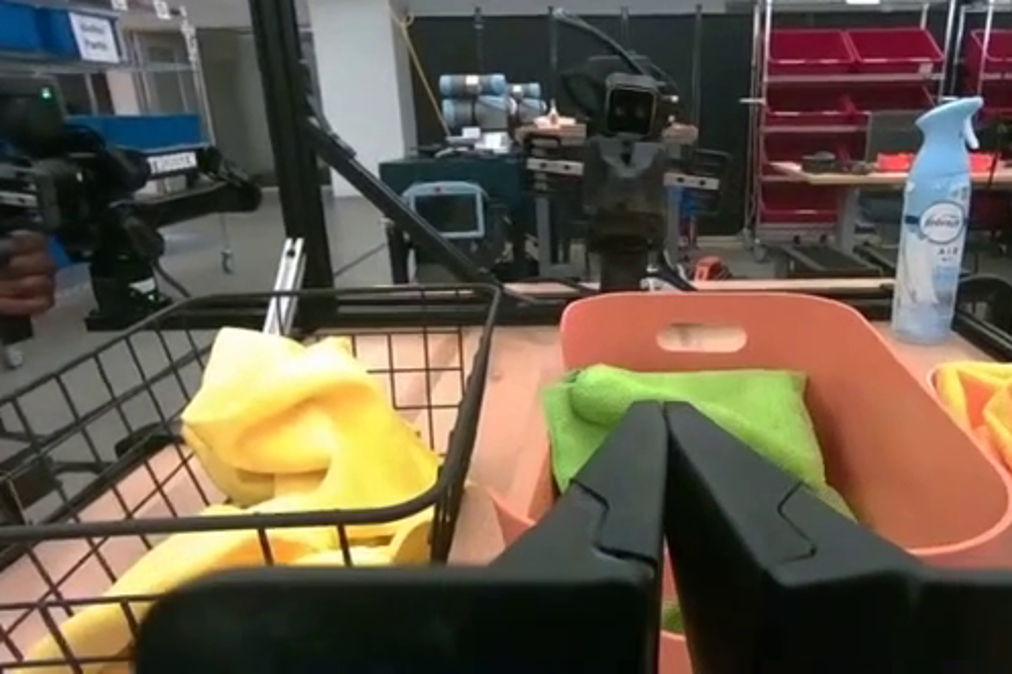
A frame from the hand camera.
In terms of distance to the camera, which is greater: the spray bottle or the orange tub near <923, 489>?
(A) the orange tub
(B) the spray bottle
B
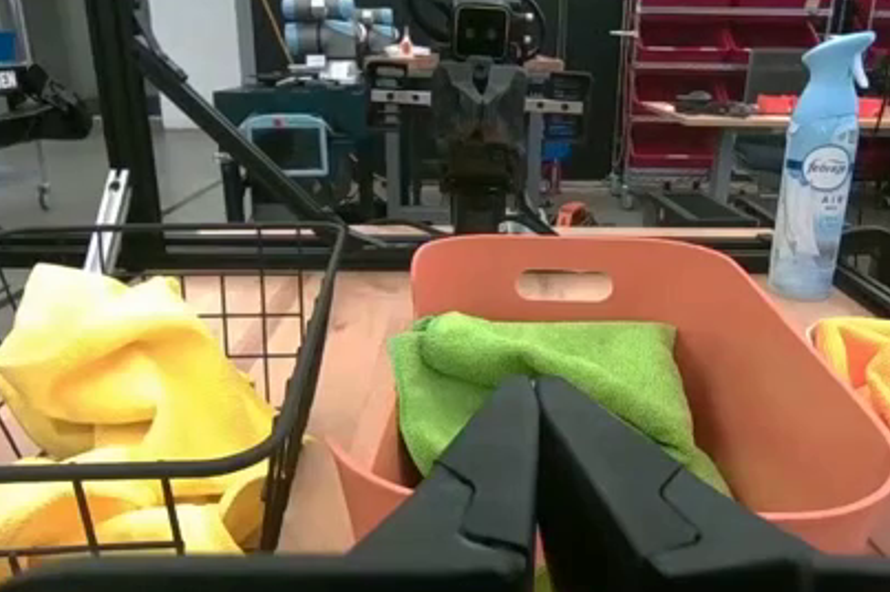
In terms of distance to the camera, which is greater: the green towel near <458, 354> or the spray bottle?
(A) the green towel
(B) the spray bottle
B
